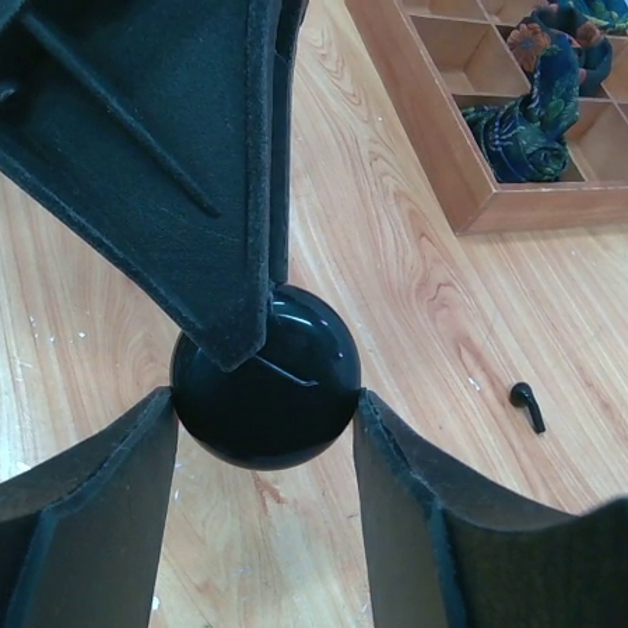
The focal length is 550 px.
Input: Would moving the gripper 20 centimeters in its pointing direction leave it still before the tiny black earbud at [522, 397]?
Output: no
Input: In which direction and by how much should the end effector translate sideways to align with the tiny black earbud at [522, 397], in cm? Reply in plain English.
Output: Estimate: 14.9 centimeters to the right.
